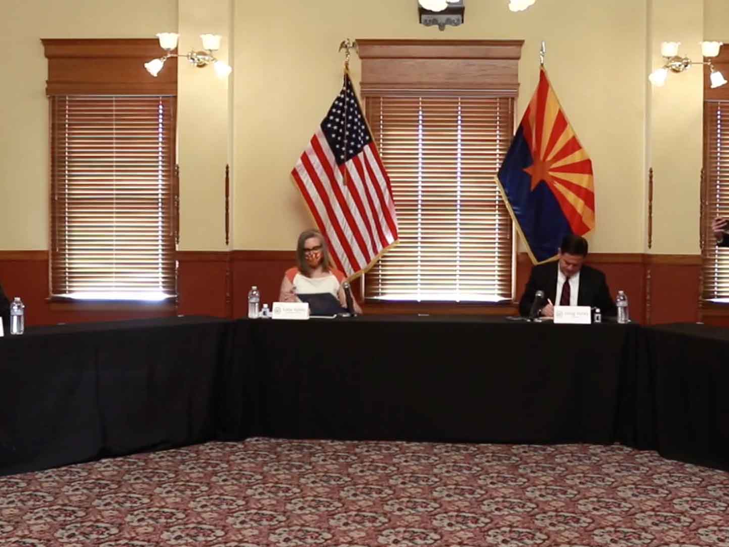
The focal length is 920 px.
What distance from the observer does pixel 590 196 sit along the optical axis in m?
7.08

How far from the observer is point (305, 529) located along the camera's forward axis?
3.81m

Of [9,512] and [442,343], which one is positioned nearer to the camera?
[9,512]

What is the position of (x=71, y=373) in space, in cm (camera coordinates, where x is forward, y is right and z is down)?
(490, -152, 52)

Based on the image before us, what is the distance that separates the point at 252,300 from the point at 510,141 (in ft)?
9.47

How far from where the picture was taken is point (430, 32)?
7436 millimetres

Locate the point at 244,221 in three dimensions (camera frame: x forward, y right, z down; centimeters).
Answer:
(759, -97, -43)

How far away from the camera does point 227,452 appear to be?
5.20m

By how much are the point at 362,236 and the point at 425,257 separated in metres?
0.63

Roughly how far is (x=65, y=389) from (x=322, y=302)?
1.55 metres

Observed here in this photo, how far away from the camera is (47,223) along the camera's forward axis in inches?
303

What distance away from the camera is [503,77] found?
7.38m

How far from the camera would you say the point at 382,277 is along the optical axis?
299 inches

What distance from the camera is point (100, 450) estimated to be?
5014 mm

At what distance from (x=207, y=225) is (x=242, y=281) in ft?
1.81

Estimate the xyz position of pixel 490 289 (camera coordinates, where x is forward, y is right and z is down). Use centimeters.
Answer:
(753, 103, 13)

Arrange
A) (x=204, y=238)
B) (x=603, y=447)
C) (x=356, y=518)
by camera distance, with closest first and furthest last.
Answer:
(x=356, y=518) → (x=603, y=447) → (x=204, y=238)

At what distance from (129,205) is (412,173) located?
7.66 feet

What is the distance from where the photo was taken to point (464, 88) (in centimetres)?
742

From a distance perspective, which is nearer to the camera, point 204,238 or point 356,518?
point 356,518

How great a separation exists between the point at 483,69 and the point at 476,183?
914mm

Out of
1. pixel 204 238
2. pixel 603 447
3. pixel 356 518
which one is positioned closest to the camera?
pixel 356 518

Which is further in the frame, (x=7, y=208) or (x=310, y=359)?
(x=7, y=208)
